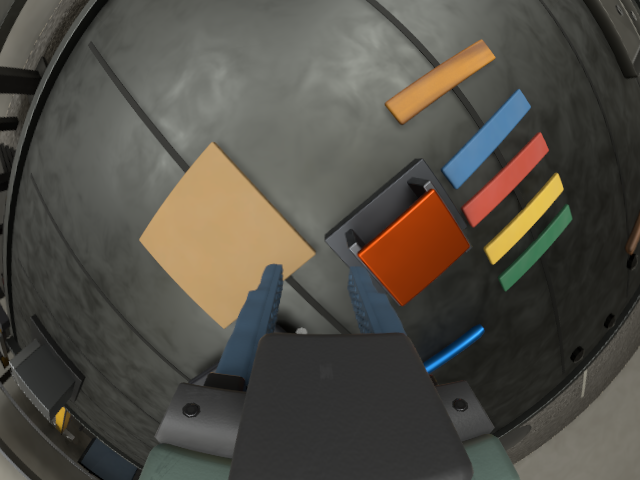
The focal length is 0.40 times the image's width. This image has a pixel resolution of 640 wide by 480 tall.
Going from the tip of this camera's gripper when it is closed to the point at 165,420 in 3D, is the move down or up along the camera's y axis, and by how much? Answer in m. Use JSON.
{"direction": "down", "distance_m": 0.018}

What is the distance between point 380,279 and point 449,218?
0.083 m

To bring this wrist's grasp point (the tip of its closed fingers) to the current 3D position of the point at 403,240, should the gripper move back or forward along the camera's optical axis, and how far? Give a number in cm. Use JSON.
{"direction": "forward", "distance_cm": 4.2}

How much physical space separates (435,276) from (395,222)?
6.7cm

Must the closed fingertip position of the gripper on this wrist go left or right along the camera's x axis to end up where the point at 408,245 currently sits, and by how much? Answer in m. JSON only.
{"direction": "right", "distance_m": 0.079}

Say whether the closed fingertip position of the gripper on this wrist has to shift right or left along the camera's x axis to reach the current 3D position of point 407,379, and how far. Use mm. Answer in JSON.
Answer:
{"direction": "right", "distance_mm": 17}

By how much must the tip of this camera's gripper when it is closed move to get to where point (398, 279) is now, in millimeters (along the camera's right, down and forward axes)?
(73, 11, 51)

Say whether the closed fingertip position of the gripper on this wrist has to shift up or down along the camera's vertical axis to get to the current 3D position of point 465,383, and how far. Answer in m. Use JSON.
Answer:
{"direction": "down", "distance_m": 0.017}

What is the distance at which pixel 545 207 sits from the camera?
0.264 m

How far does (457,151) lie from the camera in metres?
0.260

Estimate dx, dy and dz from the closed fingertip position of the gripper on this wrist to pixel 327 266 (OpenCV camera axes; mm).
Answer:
(12, 8, 141)

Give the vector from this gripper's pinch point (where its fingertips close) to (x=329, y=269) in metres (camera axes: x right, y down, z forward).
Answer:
(0.014, 0.012, 0.142)

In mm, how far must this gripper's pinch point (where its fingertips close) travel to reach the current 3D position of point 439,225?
121

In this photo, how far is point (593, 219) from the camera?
0.887ft

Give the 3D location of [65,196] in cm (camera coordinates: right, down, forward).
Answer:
(-46.2, -7.9, 28.8)

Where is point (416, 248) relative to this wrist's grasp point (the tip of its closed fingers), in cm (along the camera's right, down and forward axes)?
(8.7, -1.7, 4.4)

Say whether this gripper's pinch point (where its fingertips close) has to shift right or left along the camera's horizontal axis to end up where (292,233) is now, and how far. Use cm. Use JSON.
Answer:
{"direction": "left", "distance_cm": 2.8}

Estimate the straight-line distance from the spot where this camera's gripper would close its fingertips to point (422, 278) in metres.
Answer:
0.111

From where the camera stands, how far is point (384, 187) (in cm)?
26.2

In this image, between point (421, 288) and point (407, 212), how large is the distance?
0.242 feet
